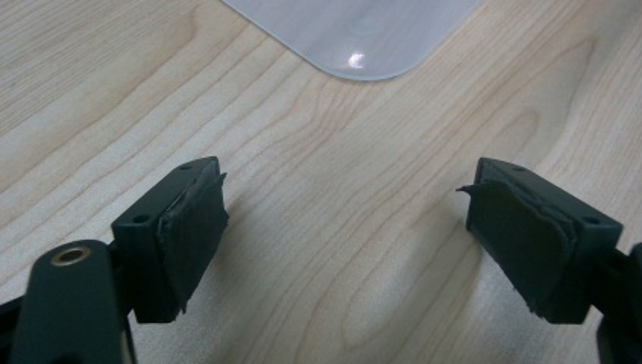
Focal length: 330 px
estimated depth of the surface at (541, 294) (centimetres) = 6.7
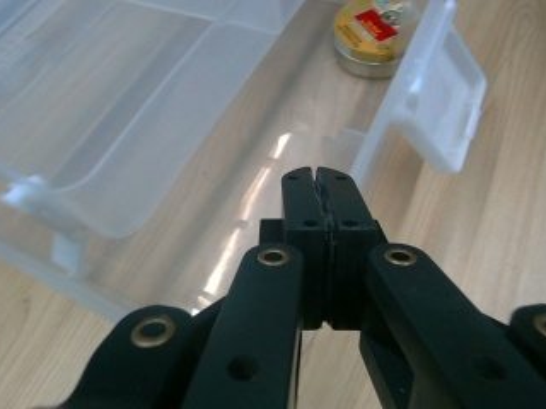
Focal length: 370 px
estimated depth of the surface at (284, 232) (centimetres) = 9.0
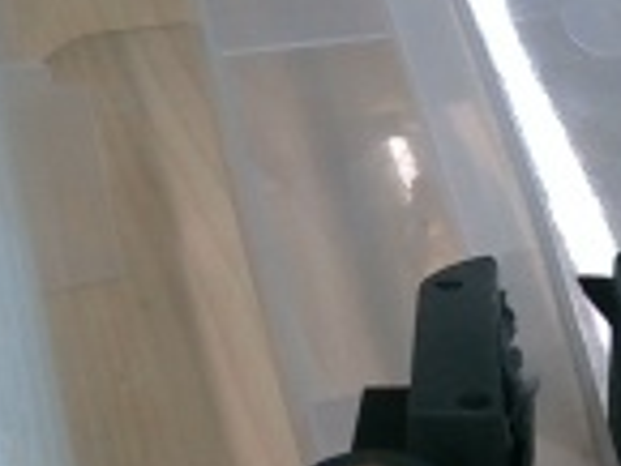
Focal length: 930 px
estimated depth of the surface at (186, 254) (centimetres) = 30.1
